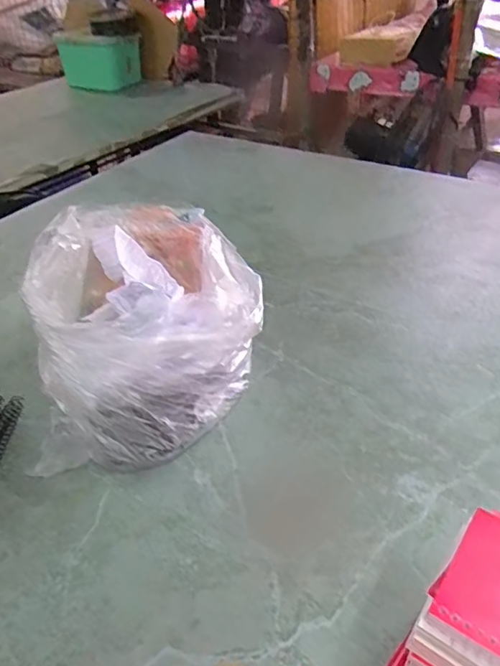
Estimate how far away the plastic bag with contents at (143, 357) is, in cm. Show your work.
Endpoints: (141, 205), (141, 469)
True size ≈ 30.3 cm
Size in the image = 469 - 205 = 264 px
Focal length ≈ 530 px
Depth = focal length * true size / size in the image = 530 * 30.3 / 264 = 60.8 cm
